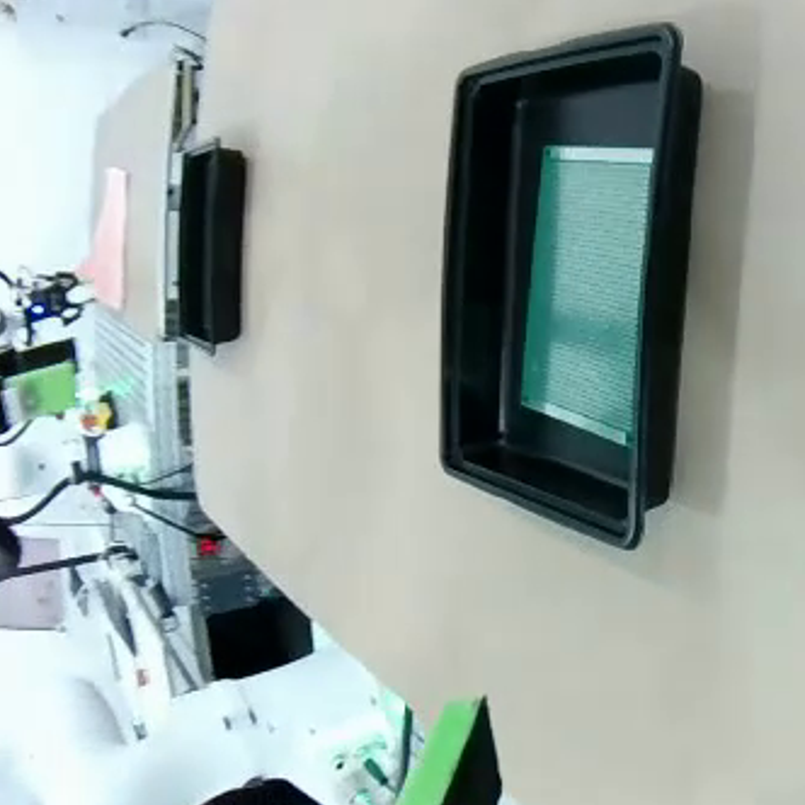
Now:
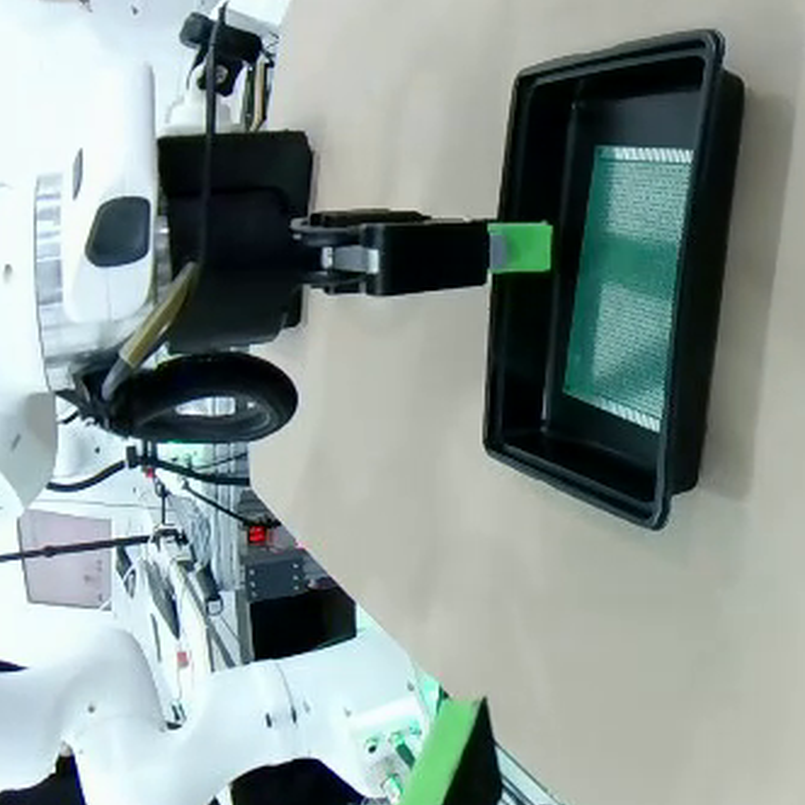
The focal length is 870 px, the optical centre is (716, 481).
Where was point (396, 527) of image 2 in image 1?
[352, 544]
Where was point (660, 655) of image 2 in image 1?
[637, 672]
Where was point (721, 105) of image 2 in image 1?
[680, 102]
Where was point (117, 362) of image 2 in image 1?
moved
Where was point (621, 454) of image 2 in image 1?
[586, 469]
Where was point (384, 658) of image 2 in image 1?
[345, 675]
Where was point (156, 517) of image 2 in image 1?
[105, 535]
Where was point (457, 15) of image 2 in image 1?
[391, 14]
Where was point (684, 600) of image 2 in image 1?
[660, 615]
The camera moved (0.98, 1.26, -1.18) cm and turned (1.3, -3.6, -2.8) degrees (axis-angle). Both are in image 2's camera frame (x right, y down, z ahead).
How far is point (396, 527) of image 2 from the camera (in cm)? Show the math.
In image 1: (352, 544)
Lens distortion: too large to triangulate
Depth ≈ 58.6 cm
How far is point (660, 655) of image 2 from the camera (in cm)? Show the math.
In image 1: (637, 672)
Lens distortion: small
Without the rotation = (637, 672) rotated by (-1.3, 3.6, 2.8) degrees = (682, 689)
Disparity in y = 689 − 655 = 34 px
Pixels from centre = 689 − 481 = 208 px
Depth = (focal length × move down − pixels from centre × move ahead) ÷ disparity = (870 × 1.26 − 208 × (-1.18)) ÷ 34 = (1096.2 − (-245.44)) ÷ 34 = 1341.64 ÷ 34 = 39.5 cm
